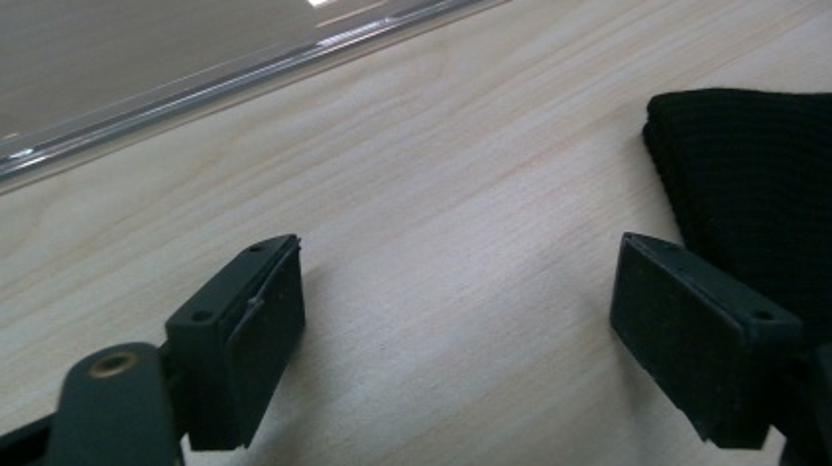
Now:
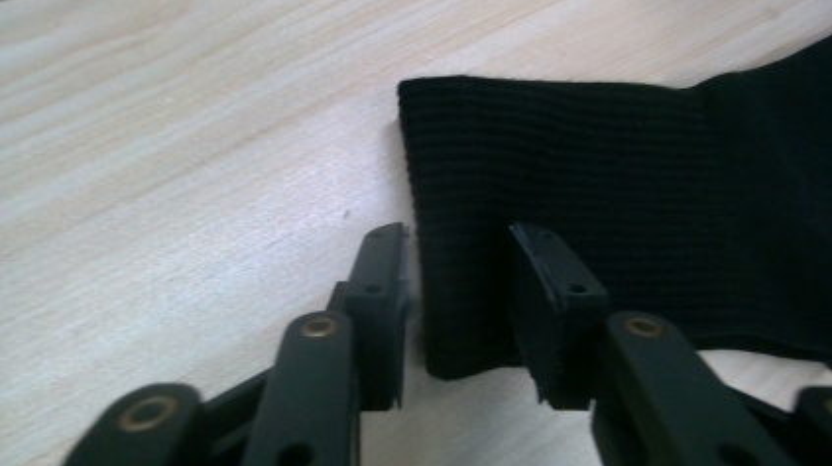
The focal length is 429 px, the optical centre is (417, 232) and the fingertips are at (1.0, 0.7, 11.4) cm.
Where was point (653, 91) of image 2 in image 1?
out of view
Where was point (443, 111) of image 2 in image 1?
[713, 137]
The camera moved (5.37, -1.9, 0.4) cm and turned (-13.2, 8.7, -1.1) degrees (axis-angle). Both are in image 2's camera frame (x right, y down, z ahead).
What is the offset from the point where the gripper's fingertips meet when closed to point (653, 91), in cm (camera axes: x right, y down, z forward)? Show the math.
Match in image 1: out of view, so can't triangulate
Depth by eye: about 12.8 cm
Right of the camera = (x - centre x) * depth / focal length = (653 - 417) * 12.8 / 429 = 7.0 cm
Down from the camera = (y - centre y) * depth / focal length = (91 - 232) * 12.8 / 429 = -4.2 cm
Offset = (right, down, depth) - fingertips = (7.0, -4.2, 12.8) - (1.0, 0.7, 11.4) = (6.0, -4.9, 1.4) cm
Would closing now pinch that exact spot? no
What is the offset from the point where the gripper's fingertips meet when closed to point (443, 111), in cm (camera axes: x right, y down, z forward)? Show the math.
Match in image 1: (713, 137)
Lens distortion: small
Corrected for the turn = (713, 137) rotated by (13.2, -8.7, 1.1) degrees = (646, 45)
Shift in x = 646 - 443 = 203 px
Pixels from centre = 646 - 417 = 229 px
Depth = (focal length * move right - pixels from centre * move ahead) / shift = (429 * 5.37 - 229 * 0.4) / 203 = (2303.73 - 91.6) / 203 = 2212.13 / 203 = 10.9 cm
Right of the camera = (x - centre x) * depth / focal length = (443 - 417) * 10.9 / 429 = 0.7 cm
Down from the camera = (y - centre y) * depth / focal length = (111 - 232) * 10.9 / 429 = -3.1 cm
Offset = (right, down, depth) - fingertips = (0.7, -3.1, 10.9) - (1.0, 0.7, 11.4) = (-0.3, -3.8, -0.5) cm
Would closing now pinch that exact spot? no
